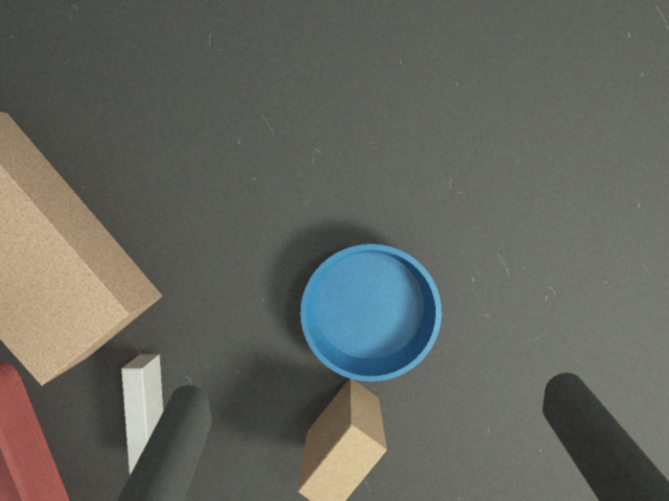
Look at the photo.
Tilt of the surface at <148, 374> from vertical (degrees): 0
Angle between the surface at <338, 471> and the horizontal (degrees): 0
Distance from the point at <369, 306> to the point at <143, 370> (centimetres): 16.9
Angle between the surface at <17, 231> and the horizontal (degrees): 0
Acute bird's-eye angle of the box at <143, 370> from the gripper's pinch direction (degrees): 89
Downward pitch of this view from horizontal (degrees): 83
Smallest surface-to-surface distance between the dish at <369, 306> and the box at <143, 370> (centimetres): 11.8
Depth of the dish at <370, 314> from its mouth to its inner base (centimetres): 2.2
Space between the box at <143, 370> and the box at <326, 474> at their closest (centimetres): 11.3
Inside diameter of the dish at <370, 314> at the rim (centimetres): 9.0
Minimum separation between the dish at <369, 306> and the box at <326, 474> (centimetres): 1.0
